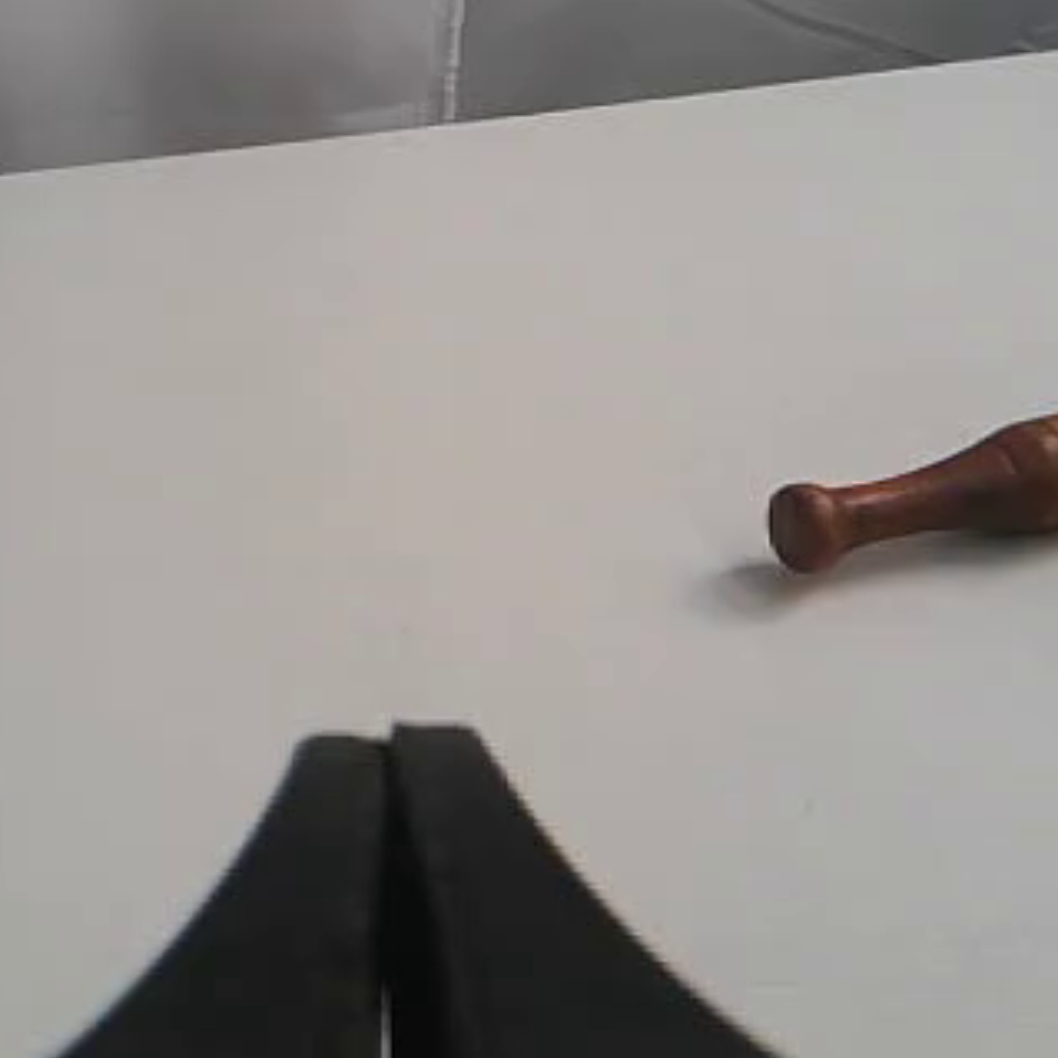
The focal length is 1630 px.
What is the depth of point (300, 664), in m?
0.408
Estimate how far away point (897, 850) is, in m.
0.345
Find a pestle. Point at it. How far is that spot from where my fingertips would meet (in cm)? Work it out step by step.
Where the fingertips would meet: pixel (391, 915), depth ~ 12.0 cm
Pestle: pixel (1023, 475), depth ~ 40.7 cm
Forward = object depth - fingertip depth = 40.7 - 12.0 = 28.7 cm
Right of the fingertips ~ 16.1 cm
Down from the fingertips ~ -3.3 cm
Distance = sqrt(forward**2 + right**2 + down**2) = sqrt(28.7**2 + 16.1**2 + (-3.3)**2) = 33.1 cm
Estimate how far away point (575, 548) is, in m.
0.429
